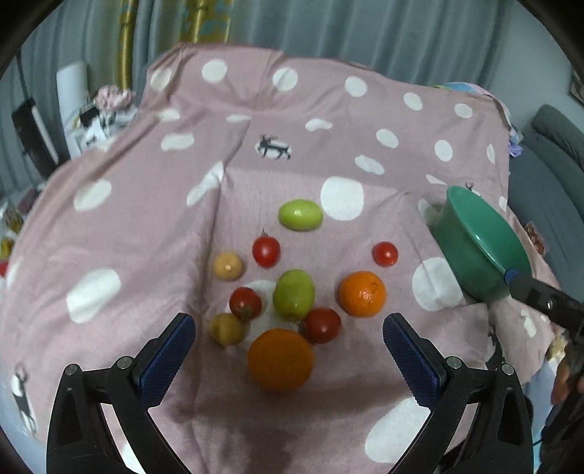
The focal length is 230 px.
Input: Between the surface at <130, 285> and the surface at <345, 439>, which is at greater depth?
Output: The surface at <130, 285>
Input: How far away does the surface at <118, 180> sit from the point where this was shot? Use centimeters.
Output: Approx. 26.1 cm
Input: Could you figure out which of the surface at <420, 167> and the surface at <135, 321> is farther away?
Output: The surface at <420, 167>
Input: How far does the surface at <448, 198> lie from the point of view of this shot? Use centimeters.
Output: Approx. 25.2 cm
Input: Tell me the distance from the viewpoint to the surface at <169, 193>. Use centimeters.
Output: Approx. 26.6 cm
